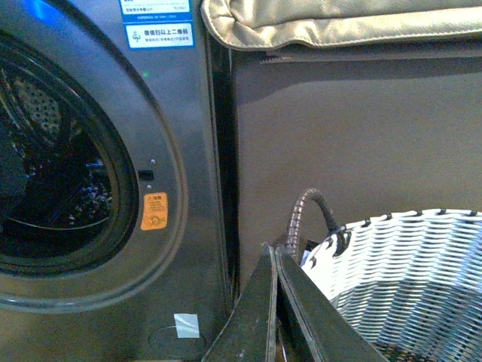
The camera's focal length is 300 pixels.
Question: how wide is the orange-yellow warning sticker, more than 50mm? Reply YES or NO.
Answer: NO

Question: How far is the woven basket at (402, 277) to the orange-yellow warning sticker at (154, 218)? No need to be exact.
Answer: Approximately 364mm

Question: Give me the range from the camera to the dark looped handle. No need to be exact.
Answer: Approximately 274mm

